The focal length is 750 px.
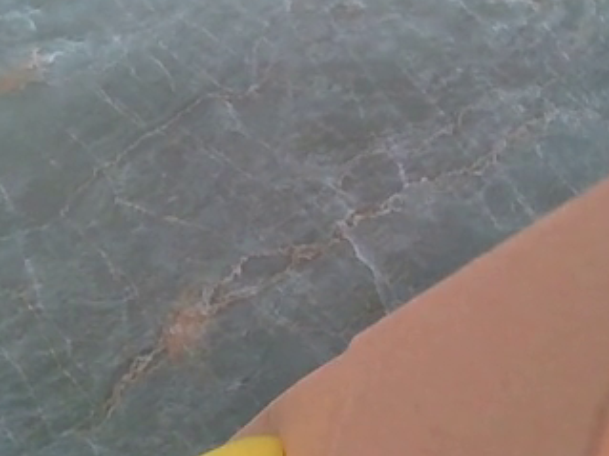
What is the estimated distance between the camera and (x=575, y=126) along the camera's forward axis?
11.80 inches

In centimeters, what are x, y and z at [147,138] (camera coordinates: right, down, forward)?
(-5.0, -2.9, 23.8)

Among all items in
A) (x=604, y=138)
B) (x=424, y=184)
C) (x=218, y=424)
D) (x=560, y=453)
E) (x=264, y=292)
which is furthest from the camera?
(x=604, y=138)

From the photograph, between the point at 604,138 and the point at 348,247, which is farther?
the point at 604,138

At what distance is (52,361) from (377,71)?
160mm

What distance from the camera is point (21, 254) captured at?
206mm

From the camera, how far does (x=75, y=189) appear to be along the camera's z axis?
0.22 meters

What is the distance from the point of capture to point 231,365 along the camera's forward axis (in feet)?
0.68

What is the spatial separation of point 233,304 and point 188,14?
0.385 ft

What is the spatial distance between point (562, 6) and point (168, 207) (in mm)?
217

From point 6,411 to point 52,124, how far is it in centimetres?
9.0

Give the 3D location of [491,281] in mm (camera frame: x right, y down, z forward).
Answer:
(15, 4, 62)

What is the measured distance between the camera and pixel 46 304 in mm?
201

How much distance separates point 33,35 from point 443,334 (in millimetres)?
222

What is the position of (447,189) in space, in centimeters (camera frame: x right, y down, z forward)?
(5.0, -1.3, 26.2)

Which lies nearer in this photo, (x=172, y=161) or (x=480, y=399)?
(x=480, y=399)

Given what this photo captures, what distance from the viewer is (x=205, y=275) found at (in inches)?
8.61

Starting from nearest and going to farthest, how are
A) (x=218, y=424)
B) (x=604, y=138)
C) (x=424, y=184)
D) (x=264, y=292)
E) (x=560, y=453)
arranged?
1. (x=560, y=453)
2. (x=218, y=424)
3. (x=264, y=292)
4. (x=424, y=184)
5. (x=604, y=138)

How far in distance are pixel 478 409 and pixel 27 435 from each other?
0.15 metres

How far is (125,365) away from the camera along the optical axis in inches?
7.81

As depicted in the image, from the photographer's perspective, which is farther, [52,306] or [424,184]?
[424,184]

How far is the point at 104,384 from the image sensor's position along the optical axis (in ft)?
0.64

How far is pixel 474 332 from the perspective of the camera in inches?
2.42
